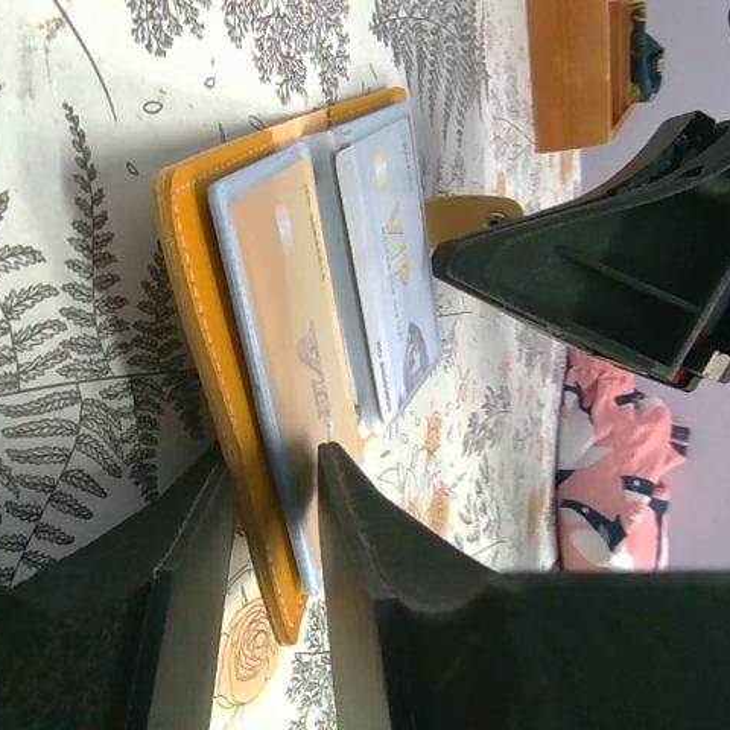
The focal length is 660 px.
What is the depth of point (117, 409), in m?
0.12
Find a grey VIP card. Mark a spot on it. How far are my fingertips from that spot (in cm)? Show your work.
Where the fingertips would meet: pixel (276, 454), depth ≈ 14.9 cm
Grey VIP card: pixel (379, 178), depth ≈ 19.4 cm
Forward = object depth - fingertip depth = 19.4 - 14.9 = 4.5 cm
Right of the fingertips ≈ 3.0 cm
Down from the fingertips ≈ -7.6 cm
Straight-line distance = √(forward² + right² + down²) = √(4.5² + 3.0² + (-7.6)²) = 9.3 cm
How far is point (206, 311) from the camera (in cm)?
11.5
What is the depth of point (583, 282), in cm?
22.4
